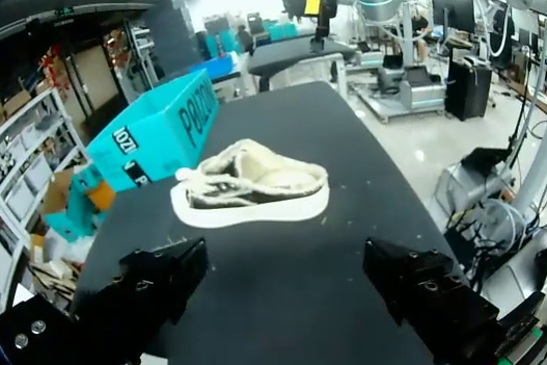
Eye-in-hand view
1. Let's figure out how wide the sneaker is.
121mm.
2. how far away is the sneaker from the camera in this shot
270mm.
